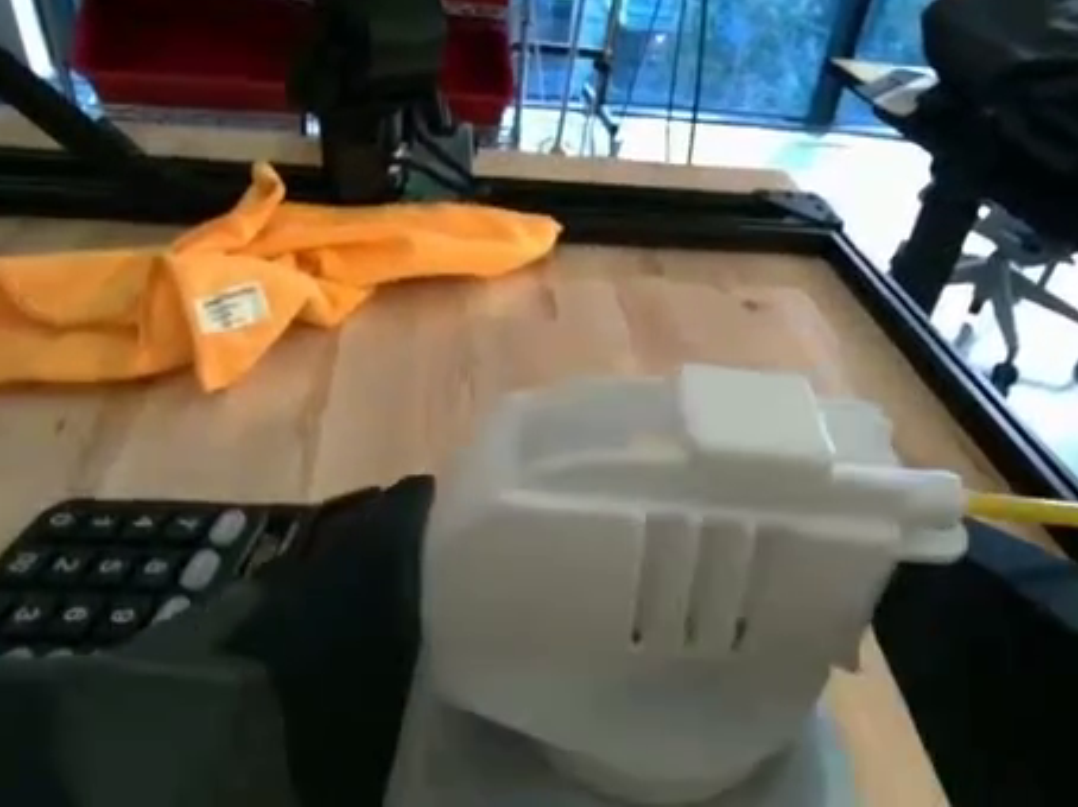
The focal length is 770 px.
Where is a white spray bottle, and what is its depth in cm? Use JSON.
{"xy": [696, 535], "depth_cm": 7.7}
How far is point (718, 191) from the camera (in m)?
0.66
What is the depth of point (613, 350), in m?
0.47
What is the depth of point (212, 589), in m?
0.27
